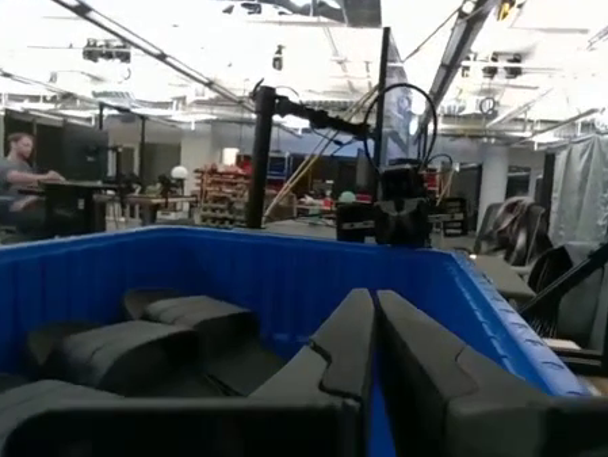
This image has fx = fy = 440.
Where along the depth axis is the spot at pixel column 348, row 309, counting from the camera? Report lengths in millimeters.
Around 92 millimeters
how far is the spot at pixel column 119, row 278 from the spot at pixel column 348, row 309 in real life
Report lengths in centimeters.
Around 52.2 centimeters
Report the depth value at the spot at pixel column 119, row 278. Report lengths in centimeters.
Around 55.6 centimeters
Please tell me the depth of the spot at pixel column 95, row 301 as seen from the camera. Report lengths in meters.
Around 0.511 meters
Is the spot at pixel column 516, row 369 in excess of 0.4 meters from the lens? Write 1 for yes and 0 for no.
0
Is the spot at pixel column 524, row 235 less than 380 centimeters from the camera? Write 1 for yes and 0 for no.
1
